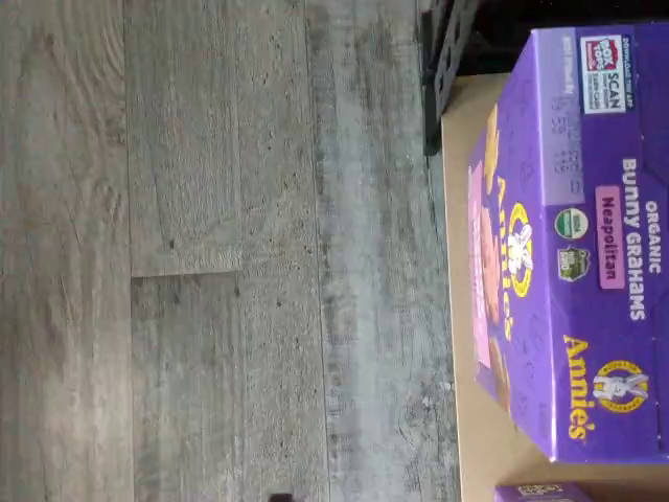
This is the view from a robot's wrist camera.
Work out how far the point at (x=158, y=277) is from the camera's viewpoint.
Answer:
It's roughly 480 mm from the lens.
Along the viewing direction, how far away is the point at (x=15, y=272)?
Answer:
Close to 486 mm.
Camera-to-point at (x=163, y=221) range?
Answer:
The depth is 484 mm.
I'd like the distance from the camera to the point at (x=39, y=392).
Answer:
I'd estimate 478 mm.
What is the Euclidean distance between the point at (x=15, y=272) and the point at (x=163, y=221)?
Answer:
120 mm
Depth reading at the point at (x=160, y=421)?
Answer:
Roughly 471 mm from the viewpoint.
